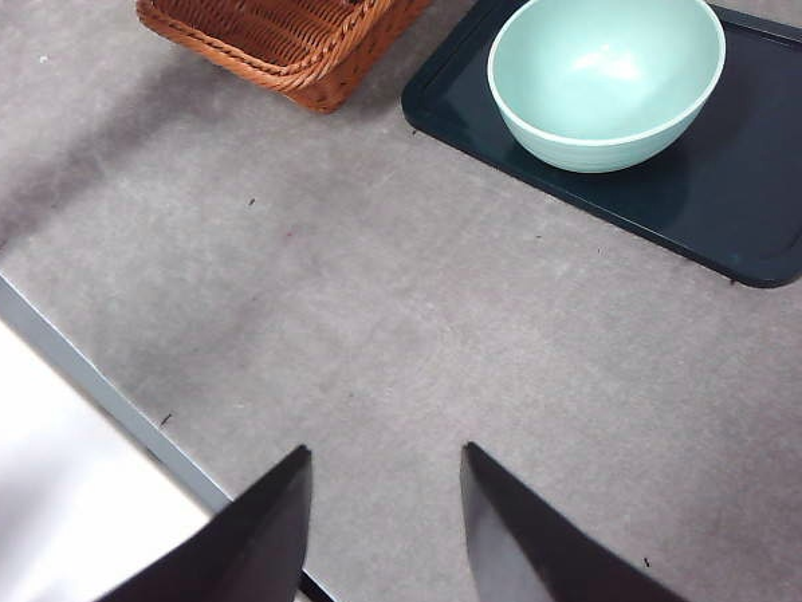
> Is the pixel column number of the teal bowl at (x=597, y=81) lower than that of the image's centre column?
no
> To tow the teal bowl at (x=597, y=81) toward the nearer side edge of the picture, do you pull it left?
no
